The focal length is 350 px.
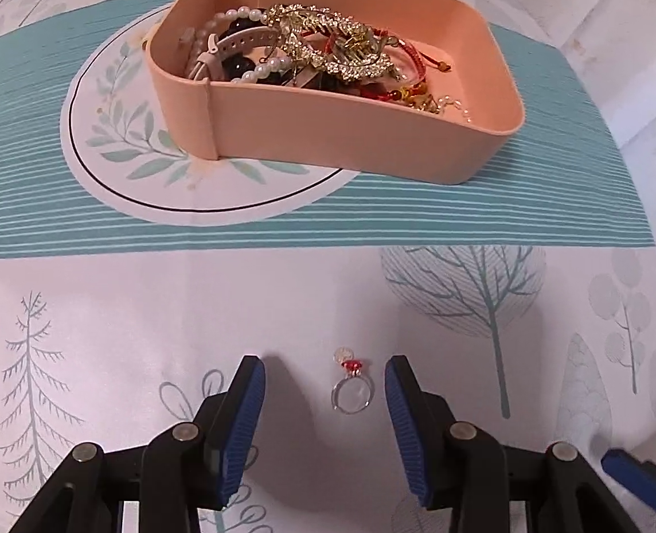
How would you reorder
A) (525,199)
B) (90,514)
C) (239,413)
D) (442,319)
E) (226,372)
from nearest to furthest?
(90,514) → (239,413) → (226,372) → (442,319) → (525,199)

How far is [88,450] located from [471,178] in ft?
0.66

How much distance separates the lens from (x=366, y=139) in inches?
5.57

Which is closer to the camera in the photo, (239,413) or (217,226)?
(239,413)

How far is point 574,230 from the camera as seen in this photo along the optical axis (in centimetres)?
18.4

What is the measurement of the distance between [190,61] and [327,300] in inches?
5.63

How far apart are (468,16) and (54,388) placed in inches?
12.10

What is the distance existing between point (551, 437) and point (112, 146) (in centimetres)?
27.0

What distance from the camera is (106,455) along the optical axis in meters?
0.07

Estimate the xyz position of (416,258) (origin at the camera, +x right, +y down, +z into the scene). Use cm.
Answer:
(4.0, -0.4, 15.6)

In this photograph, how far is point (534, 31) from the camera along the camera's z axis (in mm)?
275

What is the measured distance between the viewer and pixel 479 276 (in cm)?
15.9

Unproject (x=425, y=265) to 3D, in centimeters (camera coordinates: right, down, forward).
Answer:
(4.4, -0.1, 15.6)

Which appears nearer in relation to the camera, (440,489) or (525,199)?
(440,489)

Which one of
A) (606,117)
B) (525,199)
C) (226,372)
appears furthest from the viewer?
(606,117)

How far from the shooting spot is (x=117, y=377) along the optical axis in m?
0.12

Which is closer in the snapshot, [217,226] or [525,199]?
[217,226]

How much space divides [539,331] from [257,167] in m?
0.16

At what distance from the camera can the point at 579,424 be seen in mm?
145

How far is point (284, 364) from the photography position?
0.435ft

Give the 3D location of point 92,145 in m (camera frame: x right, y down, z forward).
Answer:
(-0.123, -0.063, 0.147)

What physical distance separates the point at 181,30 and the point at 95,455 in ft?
0.60

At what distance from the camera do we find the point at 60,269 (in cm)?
12.6
